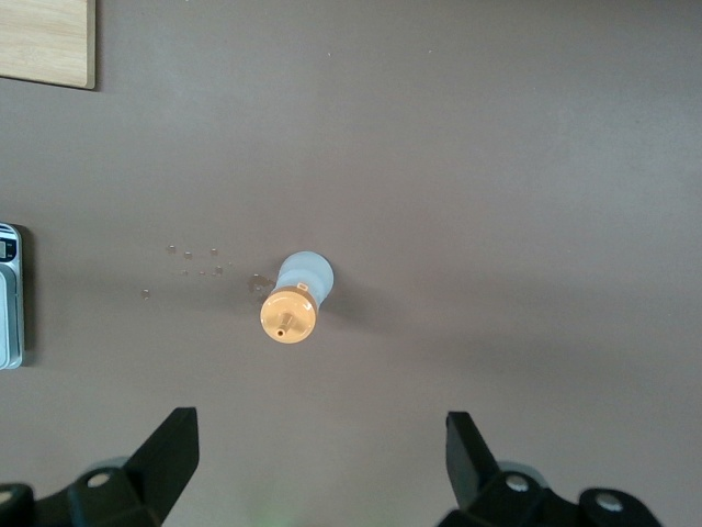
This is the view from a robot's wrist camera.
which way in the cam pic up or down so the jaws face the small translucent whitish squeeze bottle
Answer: up
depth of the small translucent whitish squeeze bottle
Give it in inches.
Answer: 18
